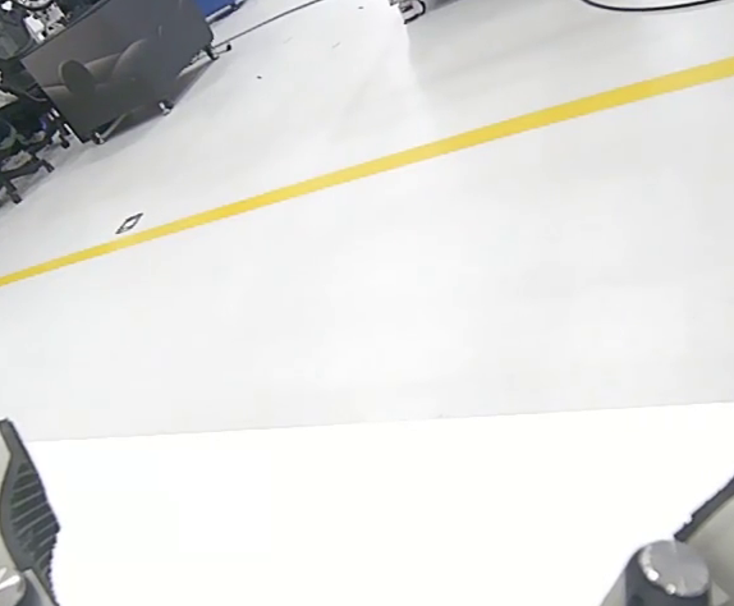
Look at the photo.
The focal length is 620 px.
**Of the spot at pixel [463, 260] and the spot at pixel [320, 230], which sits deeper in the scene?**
The spot at pixel [320, 230].

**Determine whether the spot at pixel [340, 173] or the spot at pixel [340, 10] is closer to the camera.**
The spot at pixel [340, 173].

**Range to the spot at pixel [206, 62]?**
About 2.96m.

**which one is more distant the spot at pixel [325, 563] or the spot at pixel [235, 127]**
The spot at pixel [235, 127].

